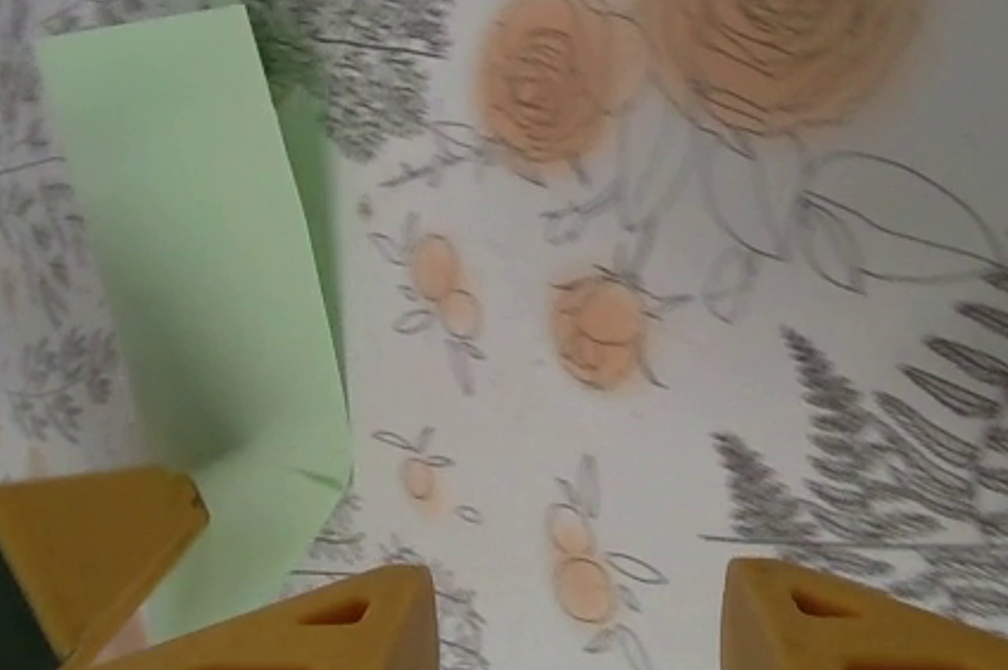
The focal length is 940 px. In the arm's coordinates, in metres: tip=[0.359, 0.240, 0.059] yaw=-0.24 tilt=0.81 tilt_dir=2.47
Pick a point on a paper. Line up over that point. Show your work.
Paper: at (193, 248)
Spot straight below the gripper: (802, 491)
Error right in the picture ≈ -0.142 m
Error up in the picture ≈ 0.022 m
Picture right, in the arm's axes = (cos(yaw), sin(yaw)) = (cos(-0.24), sin(-0.24)) = (0.971, -0.238)
Picture up, in the arm's axes = (-sin(yaw), cos(yaw)) = (0.238, 0.971)
Move = error right * picture right + error up * picture up = -0.142 * (0.971, -0.238) + 0.022 * (0.238, 0.971) = (-0.133, 0.055) m
New position = tip + move = (0.359, 0.240) + (-0.133, 0.055) = (0.226, 0.295) m
Length of the move = sqrt((-0.133)^2 + 0.055^2) = 0.144 m
Lined up before the move (within 0.02 m)? 0.144 >= 0.02, so no
